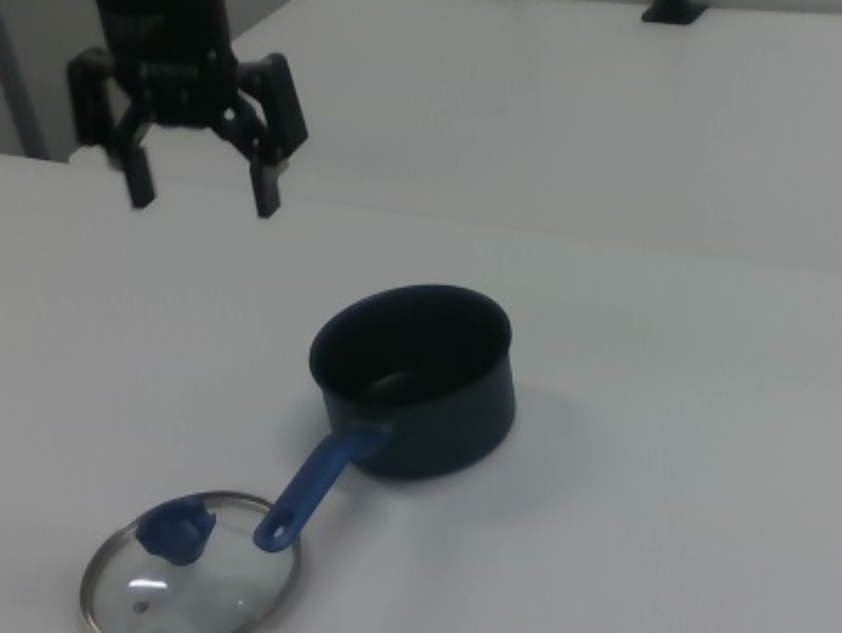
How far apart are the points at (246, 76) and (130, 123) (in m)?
0.086
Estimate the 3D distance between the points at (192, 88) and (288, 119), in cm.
6.1
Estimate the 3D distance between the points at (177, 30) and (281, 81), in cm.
7.1
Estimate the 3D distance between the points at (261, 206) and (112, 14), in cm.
14.9
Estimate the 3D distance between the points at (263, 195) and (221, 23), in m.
0.111
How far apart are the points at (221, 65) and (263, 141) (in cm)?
5.5
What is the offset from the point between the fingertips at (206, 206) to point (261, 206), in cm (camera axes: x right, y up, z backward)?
4.1, -0.2, 2.7
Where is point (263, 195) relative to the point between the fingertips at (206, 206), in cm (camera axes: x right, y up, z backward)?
4.3, 0.5, 3.1
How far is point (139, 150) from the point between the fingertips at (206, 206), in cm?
5.7
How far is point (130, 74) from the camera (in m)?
0.839
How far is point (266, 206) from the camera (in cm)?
86.2
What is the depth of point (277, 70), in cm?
82.3
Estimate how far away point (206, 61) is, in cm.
81.9
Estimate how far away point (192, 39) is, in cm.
79.9
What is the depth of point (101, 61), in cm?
85.4
